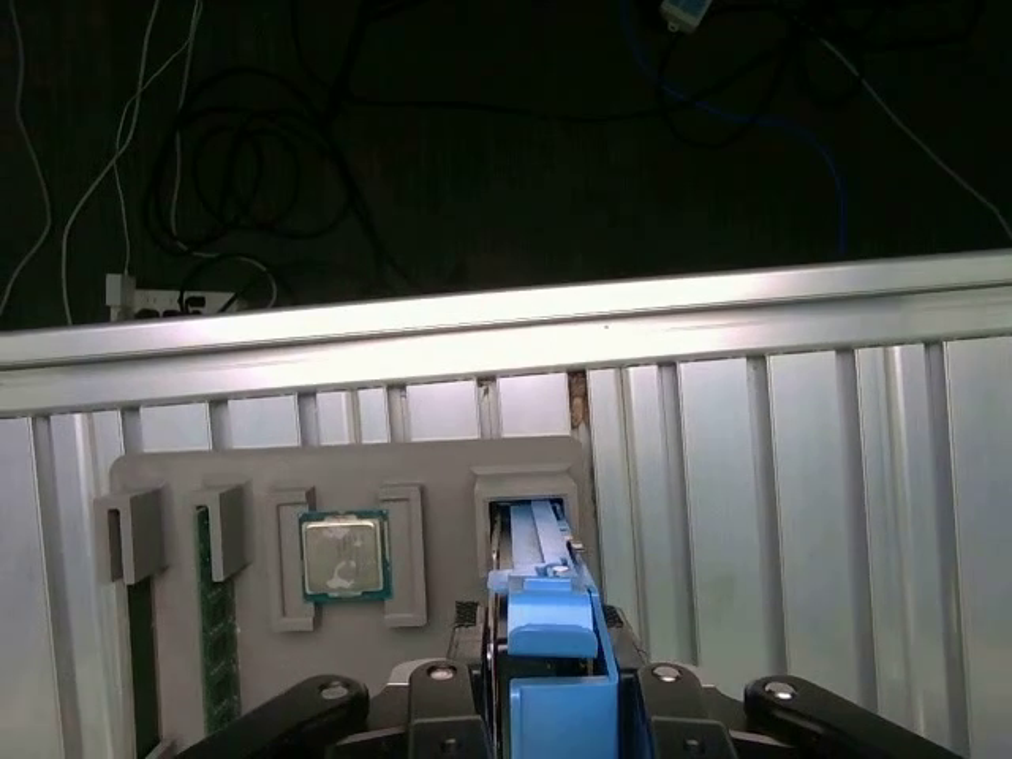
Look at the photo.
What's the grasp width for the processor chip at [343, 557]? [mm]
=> Something like 36 mm.
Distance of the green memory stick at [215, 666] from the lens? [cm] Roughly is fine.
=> 25 cm, roughly.
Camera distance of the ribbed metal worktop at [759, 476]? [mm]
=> About 278 mm from the camera.
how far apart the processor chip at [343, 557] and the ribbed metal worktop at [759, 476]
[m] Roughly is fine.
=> Just about 0.18 m.
